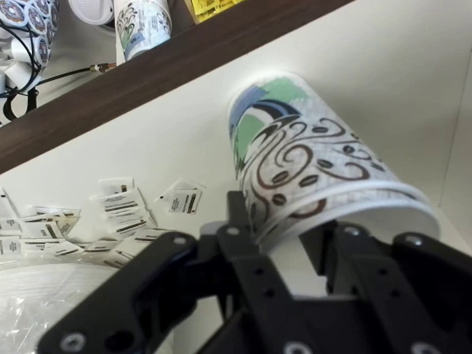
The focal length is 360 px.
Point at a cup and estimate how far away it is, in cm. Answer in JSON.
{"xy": [142, 17], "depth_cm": 51.8}
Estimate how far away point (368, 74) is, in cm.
24.5
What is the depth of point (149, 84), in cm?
23.8
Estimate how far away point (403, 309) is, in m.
0.082
